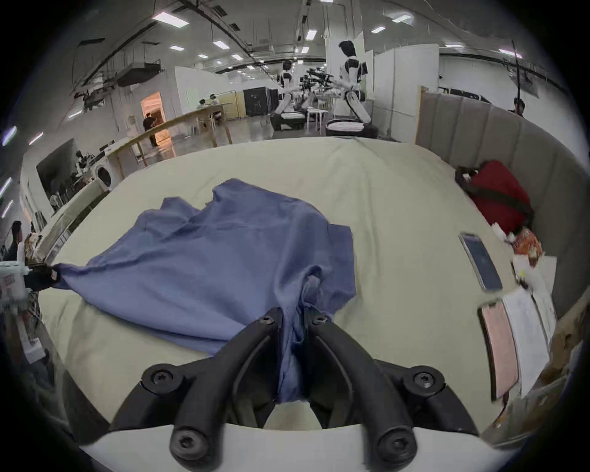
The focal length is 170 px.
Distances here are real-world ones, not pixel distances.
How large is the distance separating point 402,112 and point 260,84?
6.10 metres

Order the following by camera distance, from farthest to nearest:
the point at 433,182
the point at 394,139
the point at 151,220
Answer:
the point at 394,139
the point at 433,182
the point at 151,220

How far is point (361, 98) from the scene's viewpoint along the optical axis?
1695 mm

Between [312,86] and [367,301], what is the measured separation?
4010 mm

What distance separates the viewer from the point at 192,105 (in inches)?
186.95

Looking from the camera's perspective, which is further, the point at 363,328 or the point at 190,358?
the point at 363,328

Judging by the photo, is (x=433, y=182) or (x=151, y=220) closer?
(x=151, y=220)

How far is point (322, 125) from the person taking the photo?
8.925 feet

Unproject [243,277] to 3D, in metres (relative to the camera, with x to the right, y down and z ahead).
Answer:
(-0.057, 0.046, 0.184)

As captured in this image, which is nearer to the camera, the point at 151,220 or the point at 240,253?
the point at 240,253

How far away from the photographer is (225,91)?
5.15 meters

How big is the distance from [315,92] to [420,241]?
15.122 feet

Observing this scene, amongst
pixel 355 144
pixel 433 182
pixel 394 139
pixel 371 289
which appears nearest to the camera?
pixel 371 289

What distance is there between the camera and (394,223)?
291 millimetres

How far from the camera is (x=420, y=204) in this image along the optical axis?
1.095 ft

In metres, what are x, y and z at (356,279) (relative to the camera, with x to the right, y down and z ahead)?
(0.081, 0.057, 0.217)

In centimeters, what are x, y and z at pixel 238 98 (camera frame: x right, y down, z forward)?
(-232.8, -564.8, 544.1)

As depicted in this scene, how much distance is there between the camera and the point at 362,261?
236 millimetres

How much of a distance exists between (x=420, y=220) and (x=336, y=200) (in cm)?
18.4

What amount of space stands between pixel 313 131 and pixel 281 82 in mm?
1217

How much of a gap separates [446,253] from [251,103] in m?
8.05

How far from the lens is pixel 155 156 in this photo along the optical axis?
386.8 cm

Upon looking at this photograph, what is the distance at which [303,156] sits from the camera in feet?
1.89
